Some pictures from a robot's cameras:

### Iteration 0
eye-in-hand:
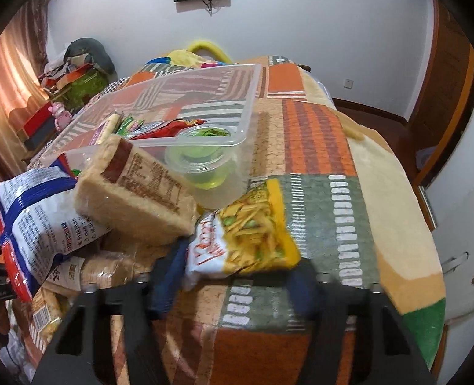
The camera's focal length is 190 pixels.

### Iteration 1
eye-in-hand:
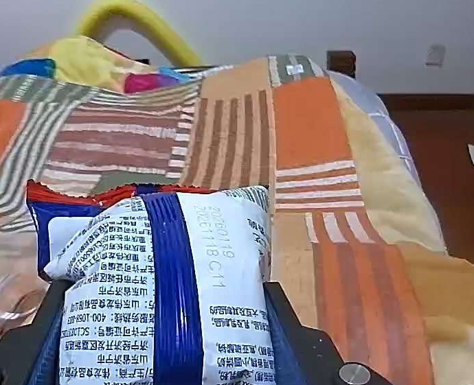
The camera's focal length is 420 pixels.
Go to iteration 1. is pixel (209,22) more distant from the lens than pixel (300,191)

yes

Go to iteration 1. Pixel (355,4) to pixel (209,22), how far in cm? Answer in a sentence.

The distance is about 55.5 cm.

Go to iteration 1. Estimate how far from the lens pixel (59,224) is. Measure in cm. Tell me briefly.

Estimated at 11.9 cm.

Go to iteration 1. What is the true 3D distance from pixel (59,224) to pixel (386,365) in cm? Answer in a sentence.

I'd say 19.4 cm.

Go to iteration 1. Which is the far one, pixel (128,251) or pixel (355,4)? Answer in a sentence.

Pixel (355,4), it's more distant.

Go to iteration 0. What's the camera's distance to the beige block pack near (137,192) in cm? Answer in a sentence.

It's about 8.5 cm away.

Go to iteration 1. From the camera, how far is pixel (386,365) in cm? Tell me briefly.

About 21.9 cm.

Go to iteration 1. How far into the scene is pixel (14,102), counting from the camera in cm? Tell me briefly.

About 66.6 cm from the camera.

